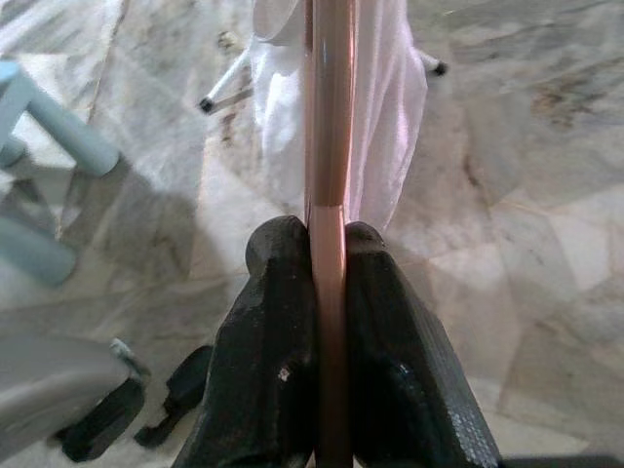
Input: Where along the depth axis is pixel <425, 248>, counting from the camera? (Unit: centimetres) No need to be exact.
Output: Approximately 81 centimetres
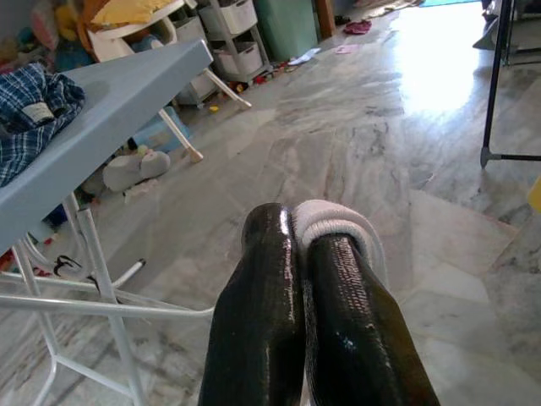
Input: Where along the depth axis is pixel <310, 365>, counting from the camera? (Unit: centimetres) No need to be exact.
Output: Approximately 6 centimetres
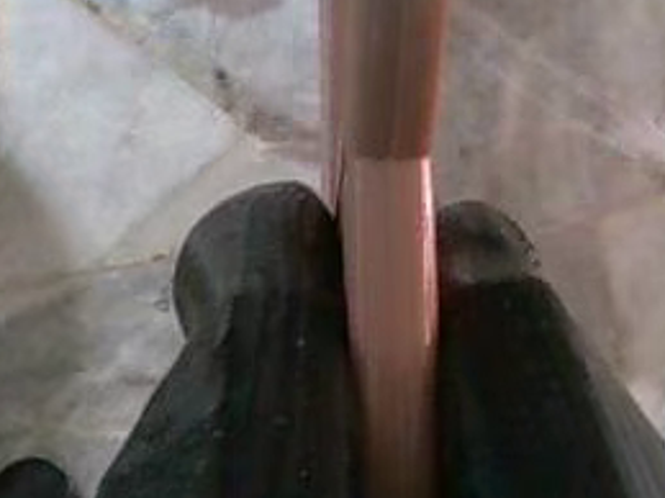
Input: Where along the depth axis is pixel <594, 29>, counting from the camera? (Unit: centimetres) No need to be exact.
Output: Approximately 86 centimetres
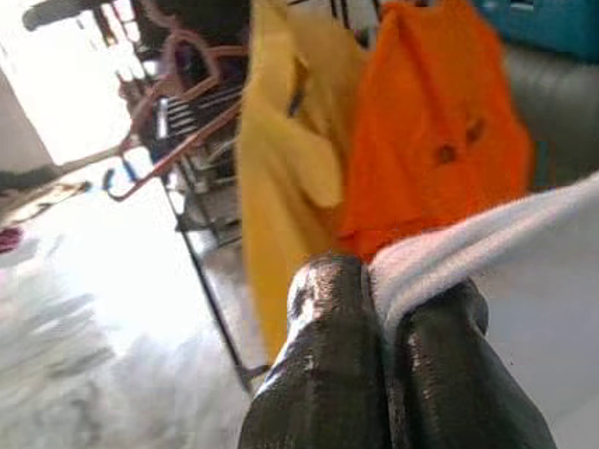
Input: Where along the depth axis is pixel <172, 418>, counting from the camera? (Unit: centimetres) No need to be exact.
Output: Approximately 124 centimetres
